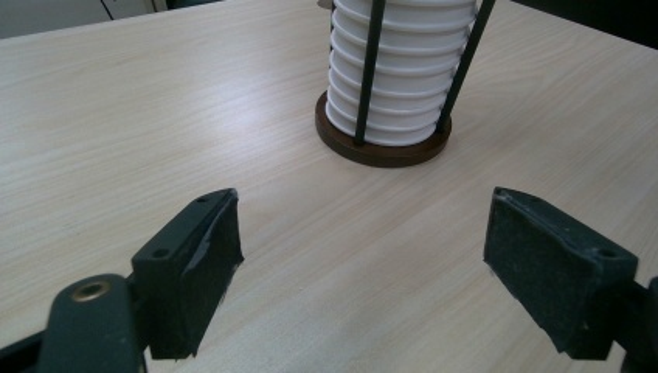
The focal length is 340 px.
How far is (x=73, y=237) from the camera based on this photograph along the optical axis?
0.19 m

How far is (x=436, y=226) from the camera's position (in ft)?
0.68

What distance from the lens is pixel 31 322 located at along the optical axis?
0.16 meters

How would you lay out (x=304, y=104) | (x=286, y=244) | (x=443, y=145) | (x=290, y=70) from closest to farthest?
(x=286, y=244) → (x=443, y=145) → (x=304, y=104) → (x=290, y=70)

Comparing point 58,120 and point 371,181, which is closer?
point 371,181

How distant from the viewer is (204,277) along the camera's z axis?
0.07m

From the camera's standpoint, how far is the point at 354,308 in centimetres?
16.8

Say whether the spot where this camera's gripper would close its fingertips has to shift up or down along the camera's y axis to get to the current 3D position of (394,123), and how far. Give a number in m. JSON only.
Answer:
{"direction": "up", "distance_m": 0.049}

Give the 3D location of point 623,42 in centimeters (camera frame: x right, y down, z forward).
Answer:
(36.7, -18.0, 41.8)

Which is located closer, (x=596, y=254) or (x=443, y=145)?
(x=596, y=254)

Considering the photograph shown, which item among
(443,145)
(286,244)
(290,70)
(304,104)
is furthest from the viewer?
(290,70)

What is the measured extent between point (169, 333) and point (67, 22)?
161.9 centimetres

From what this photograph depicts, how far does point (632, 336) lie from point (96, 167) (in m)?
0.27

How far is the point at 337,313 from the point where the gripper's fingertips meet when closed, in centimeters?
7.6

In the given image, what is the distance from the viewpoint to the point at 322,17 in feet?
1.40

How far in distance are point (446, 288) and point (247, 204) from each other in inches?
4.94

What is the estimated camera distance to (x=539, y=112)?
0.30 metres

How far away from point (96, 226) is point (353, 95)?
6.83 inches

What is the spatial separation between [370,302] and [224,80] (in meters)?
0.24

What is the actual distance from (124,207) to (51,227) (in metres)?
0.04

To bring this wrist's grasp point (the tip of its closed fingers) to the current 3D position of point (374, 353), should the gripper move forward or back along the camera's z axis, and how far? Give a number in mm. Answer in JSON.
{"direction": "forward", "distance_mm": 41}

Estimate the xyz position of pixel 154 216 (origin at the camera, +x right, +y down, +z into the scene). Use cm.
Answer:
(-10.5, 1.8, 20.2)

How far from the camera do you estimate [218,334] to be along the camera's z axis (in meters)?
0.16

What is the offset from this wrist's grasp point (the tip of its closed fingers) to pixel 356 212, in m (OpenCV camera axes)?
(0.007, 0.008, 0.097)

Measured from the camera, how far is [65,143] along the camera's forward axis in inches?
9.53

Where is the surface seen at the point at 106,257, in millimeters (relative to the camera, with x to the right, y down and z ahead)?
(-121, 38, 182)

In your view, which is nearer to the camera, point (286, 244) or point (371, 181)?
point (286, 244)
